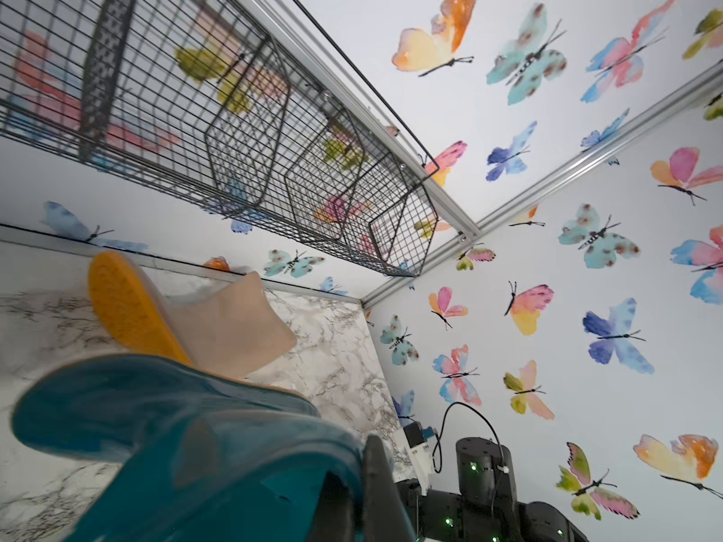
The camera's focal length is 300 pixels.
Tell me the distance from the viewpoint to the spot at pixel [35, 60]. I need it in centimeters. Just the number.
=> 28.0
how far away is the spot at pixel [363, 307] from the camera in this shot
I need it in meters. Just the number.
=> 1.040
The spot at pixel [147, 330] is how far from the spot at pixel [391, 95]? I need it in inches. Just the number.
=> 18.0
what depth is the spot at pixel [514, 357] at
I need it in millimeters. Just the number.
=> 766
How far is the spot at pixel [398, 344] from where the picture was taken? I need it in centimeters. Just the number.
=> 94.2
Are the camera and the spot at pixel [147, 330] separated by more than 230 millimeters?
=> yes
